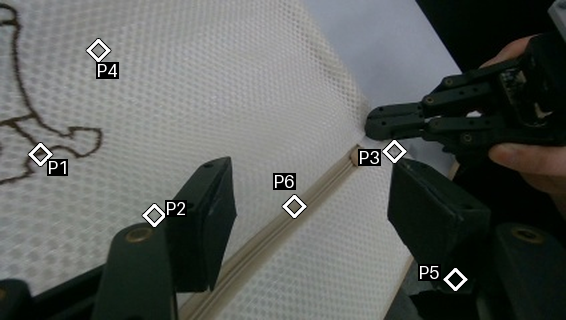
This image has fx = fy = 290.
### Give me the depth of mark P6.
17.4 centimetres

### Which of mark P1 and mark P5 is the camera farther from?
mark P1

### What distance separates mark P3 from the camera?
23.4 centimetres

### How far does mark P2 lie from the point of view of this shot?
13.3 centimetres

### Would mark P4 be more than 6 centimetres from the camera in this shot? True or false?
true

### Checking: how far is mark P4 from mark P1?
5.7 centimetres

